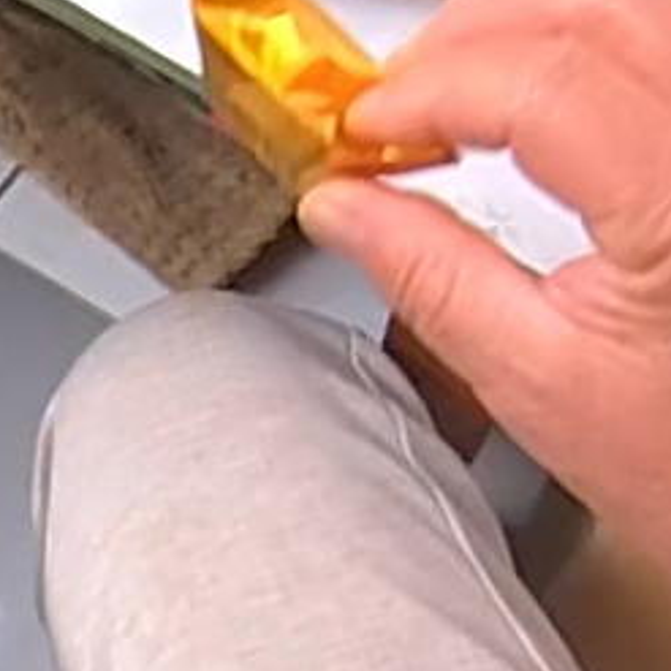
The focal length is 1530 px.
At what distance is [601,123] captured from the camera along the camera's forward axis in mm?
259

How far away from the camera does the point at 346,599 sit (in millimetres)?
473

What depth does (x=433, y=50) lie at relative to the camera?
11.20 inches

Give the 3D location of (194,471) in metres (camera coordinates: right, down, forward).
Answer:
(-0.045, 0.043, 0.494)

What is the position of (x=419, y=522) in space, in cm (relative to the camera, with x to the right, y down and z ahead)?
(2.6, 5.9, 49.3)

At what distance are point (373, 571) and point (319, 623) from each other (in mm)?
23

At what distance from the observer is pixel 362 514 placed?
48.7cm

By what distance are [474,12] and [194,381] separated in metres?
0.247

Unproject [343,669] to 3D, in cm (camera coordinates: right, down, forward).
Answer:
(0.2, 9.9, 46.3)

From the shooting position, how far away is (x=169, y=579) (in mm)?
485

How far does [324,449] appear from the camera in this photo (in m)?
0.495

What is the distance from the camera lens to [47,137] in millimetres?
638

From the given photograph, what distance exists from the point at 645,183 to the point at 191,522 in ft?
0.864

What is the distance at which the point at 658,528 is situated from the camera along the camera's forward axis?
0.282m

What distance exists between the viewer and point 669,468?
10.85 inches
